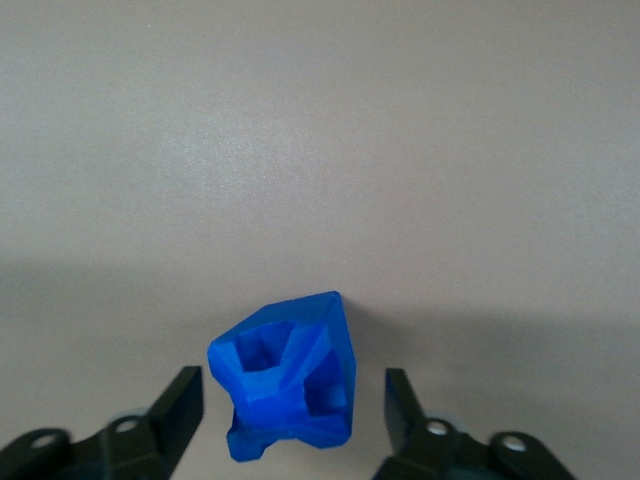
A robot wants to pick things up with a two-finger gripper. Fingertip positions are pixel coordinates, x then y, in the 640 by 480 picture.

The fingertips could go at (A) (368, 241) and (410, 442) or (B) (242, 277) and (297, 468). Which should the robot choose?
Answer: B

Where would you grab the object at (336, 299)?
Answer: [[207, 385], [370, 356]]

